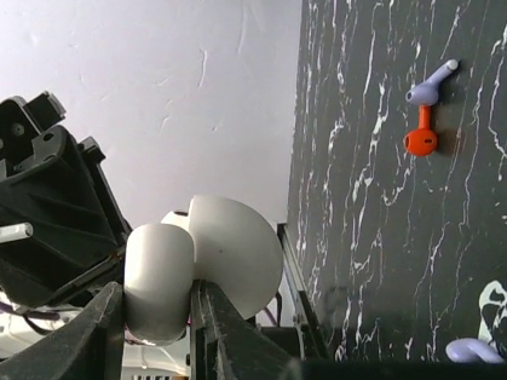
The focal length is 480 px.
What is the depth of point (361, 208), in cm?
39.9
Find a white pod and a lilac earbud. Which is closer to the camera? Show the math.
White pod: pixel (159, 248), depth ≈ 13.0 cm
Lilac earbud: pixel (422, 95), depth ≈ 25.9 cm
Comparison: 13.0 < 25.9
Closer to the camera: white pod
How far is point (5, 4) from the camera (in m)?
0.723
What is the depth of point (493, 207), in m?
0.210
